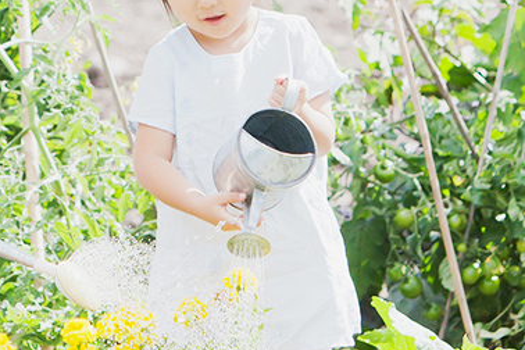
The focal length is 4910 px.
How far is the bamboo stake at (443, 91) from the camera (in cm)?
751.6
